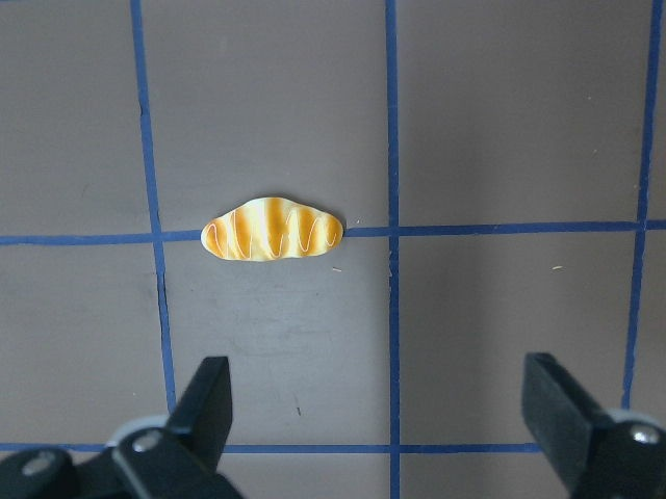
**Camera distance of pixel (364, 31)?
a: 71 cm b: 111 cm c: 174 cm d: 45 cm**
d

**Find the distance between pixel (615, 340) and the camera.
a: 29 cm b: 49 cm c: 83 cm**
b

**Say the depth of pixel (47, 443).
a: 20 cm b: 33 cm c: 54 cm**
c

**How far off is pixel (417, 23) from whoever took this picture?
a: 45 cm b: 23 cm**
a

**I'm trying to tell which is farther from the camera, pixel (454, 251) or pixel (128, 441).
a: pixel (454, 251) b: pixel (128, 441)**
a

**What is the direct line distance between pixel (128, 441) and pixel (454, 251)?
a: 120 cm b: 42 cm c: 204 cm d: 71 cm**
b

